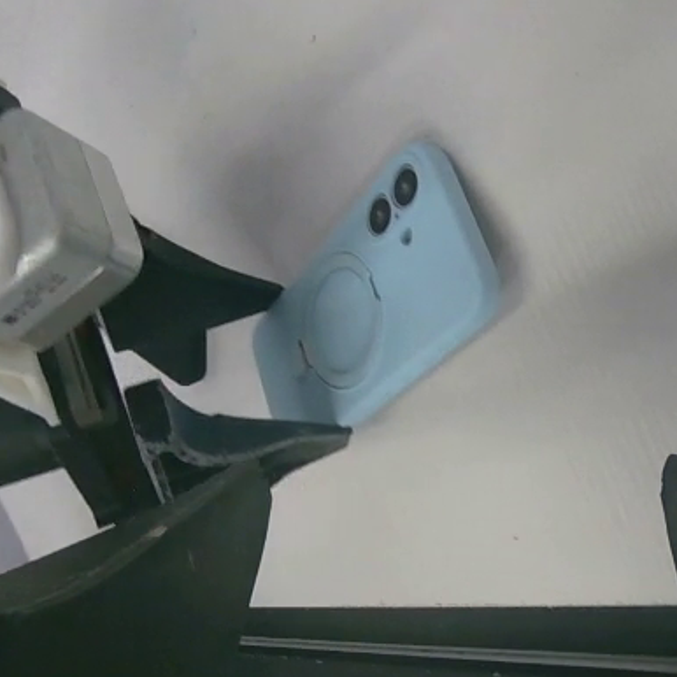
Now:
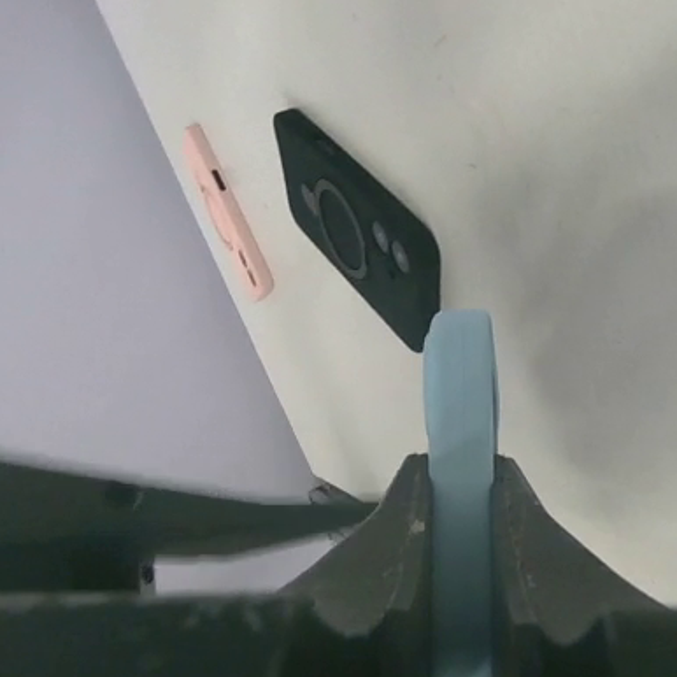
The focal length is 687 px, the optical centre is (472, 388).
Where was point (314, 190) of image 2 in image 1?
hidden
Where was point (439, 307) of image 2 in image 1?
[203, 340]
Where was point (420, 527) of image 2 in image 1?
on the gripper
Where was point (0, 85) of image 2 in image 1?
out of view
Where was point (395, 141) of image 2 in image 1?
[162, 200]
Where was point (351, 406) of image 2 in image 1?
hidden
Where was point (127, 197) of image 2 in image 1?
out of view
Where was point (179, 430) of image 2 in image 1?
out of view
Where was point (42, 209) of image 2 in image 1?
out of view
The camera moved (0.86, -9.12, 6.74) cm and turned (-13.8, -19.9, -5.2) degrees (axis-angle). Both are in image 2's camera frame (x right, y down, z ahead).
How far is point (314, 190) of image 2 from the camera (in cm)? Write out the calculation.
Same point in image 1: hidden, so can't triangulate
Estimated depth ≈ 36.3 cm
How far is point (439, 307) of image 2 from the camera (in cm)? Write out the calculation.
Same point in image 1: (203, 340)
Lens distortion: small
Without the rotation = (203, 340) rotated by (13.8, 19.9, 5.2) degrees = (461, 162)
Disparity in y = 162 - 307 = -145 px
Pixels from centre = 162 - 388 = -226 px
Depth = (focal length × move down - pixels from centre × move ahead) / disparity = (687 × (-9.12) - (-226) × 6.74) / (-145) = (-6265.44 - (-1523.24)) / (-145) = -4742.2 / (-145) = 32.7 cm
